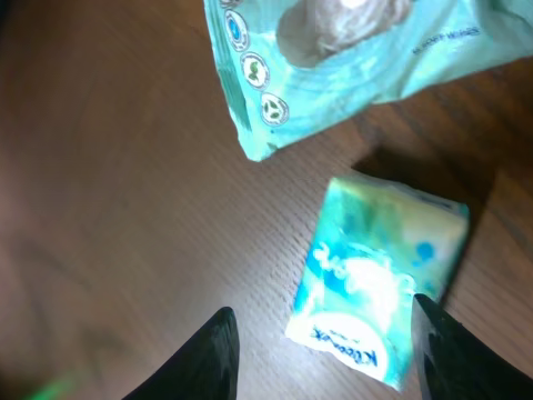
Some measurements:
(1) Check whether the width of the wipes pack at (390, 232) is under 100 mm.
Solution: yes
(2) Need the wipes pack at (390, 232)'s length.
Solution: about 72 mm
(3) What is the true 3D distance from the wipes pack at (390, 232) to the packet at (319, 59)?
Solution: about 64 mm
